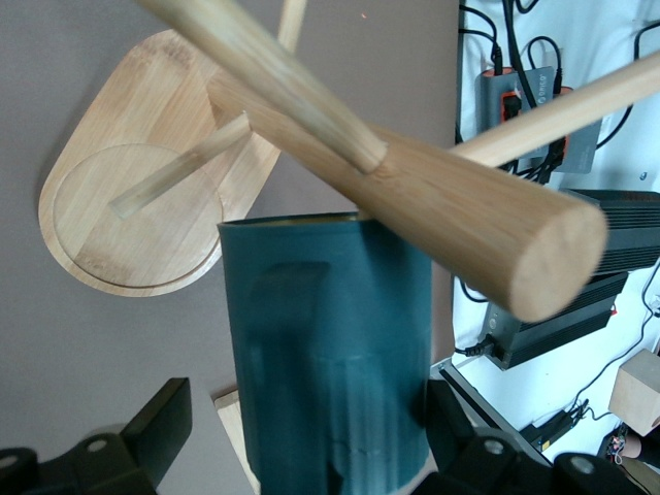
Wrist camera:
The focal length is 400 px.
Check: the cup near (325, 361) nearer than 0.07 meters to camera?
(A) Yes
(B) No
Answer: (B)
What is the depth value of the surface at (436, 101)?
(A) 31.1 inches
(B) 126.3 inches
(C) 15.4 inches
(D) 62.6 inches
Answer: (C)
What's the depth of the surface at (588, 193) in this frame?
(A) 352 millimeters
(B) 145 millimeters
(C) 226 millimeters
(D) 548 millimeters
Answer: (D)
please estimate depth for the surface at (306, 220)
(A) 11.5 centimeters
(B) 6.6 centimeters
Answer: (A)
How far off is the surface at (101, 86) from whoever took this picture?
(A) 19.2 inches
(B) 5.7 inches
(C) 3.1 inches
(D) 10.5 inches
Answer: (D)
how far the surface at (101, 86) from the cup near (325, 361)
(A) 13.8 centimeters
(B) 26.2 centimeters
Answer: (B)
